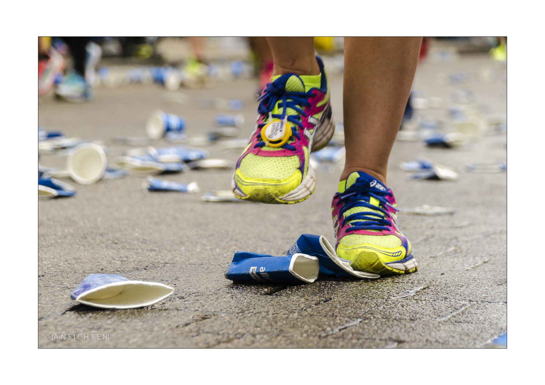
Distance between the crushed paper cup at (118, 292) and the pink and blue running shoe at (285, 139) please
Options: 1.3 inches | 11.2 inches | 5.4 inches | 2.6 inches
11.2 inches
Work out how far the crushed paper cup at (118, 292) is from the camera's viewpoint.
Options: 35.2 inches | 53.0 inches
35.2 inches
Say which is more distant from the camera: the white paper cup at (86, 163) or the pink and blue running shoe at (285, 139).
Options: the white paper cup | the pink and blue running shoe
the white paper cup
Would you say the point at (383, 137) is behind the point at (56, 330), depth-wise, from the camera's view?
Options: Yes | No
Yes
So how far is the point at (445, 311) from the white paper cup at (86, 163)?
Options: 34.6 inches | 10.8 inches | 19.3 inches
34.6 inches
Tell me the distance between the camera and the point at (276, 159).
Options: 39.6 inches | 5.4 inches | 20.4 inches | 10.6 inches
39.6 inches
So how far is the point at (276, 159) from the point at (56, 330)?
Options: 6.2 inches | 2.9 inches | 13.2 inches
13.2 inches
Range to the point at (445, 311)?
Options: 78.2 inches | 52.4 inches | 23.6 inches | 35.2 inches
35.2 inches
